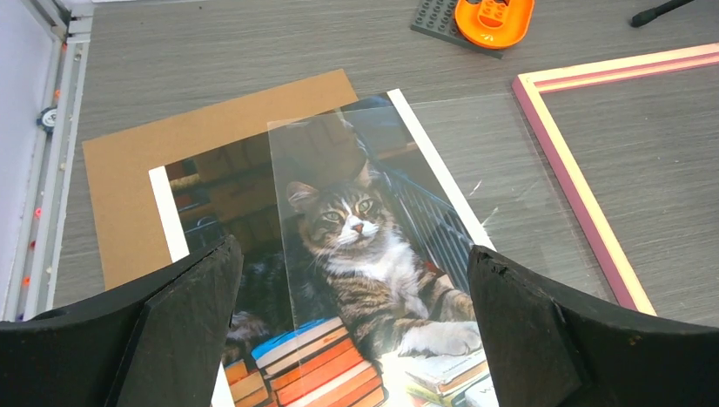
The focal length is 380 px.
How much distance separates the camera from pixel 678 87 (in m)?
0.495

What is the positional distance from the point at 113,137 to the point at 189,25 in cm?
18.4

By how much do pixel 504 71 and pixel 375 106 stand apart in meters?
0.183

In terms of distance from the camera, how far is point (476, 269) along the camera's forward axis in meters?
0.135

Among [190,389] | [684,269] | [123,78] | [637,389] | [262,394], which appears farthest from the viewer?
[123,78]

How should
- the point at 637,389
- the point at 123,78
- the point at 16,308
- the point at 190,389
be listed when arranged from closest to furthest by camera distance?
the point at 637,389 → the point at 190,389 → the point at 16,308 → the point at 123,78

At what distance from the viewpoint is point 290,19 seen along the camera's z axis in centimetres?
50.6

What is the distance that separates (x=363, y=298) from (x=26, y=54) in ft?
1.579

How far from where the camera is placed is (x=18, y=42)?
431 millimetres

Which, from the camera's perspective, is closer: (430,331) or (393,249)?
(430,331)

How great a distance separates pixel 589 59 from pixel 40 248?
685 millimetres

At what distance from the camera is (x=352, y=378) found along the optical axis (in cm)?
32.8

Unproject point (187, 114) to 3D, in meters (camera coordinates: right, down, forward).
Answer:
(-0.198, -0.102, 0.433)

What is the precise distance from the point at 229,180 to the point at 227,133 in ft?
0.198

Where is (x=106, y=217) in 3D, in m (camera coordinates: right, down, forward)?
(-0.254, 0.014, 0.377)

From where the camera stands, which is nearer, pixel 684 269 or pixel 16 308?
pixel 16 308

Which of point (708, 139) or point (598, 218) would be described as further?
point (708, 139)

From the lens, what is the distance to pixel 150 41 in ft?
1.568

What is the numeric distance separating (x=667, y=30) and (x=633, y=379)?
68.8 cm

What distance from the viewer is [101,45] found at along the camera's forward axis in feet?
1.547

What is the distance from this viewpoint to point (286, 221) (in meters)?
0.385

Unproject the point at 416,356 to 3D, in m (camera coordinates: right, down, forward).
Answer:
(0.052, 0.137, 0.338)

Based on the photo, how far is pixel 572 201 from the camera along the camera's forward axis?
1.344 feet
